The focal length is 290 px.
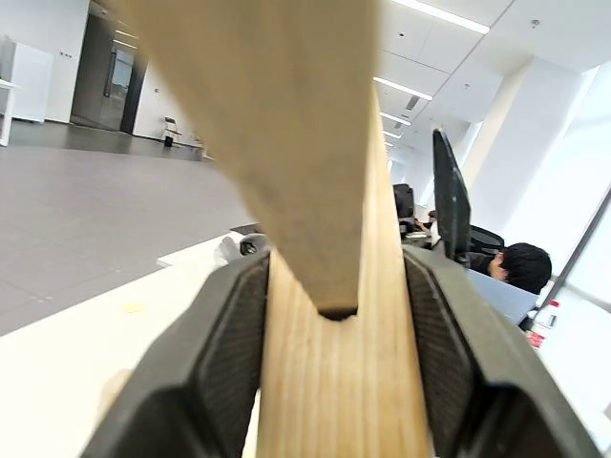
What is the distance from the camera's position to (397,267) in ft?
0.28

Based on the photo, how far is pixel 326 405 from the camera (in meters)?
0.07

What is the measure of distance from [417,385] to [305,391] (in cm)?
2.8

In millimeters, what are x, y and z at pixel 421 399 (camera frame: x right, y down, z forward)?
(24, 38, 71)

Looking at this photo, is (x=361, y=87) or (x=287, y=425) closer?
(x=361, y=87)

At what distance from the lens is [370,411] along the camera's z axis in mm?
71

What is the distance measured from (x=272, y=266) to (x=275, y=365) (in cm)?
2.8

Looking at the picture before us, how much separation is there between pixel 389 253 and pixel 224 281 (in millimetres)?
48

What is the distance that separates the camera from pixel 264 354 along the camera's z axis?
0.08 m

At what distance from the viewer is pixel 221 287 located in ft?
0.23

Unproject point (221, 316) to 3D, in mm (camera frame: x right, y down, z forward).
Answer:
(-22, 16, 63)

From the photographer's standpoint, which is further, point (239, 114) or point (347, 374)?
point (347, 374)

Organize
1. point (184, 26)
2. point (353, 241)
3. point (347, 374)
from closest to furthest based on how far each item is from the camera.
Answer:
point (184, 26) → point (353, 241) → point (347, 374)

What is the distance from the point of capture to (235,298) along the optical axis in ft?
0.23

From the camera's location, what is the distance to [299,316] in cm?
8.1

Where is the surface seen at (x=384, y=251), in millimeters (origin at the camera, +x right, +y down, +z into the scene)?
(19, 2, 88)

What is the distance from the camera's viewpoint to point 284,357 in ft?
0.25

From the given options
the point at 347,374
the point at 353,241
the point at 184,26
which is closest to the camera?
the point at 184,26

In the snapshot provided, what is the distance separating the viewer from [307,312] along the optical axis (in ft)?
0.27

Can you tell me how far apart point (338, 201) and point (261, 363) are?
58 mm

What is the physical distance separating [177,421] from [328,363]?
36mm

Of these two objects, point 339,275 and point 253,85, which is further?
point 339,275
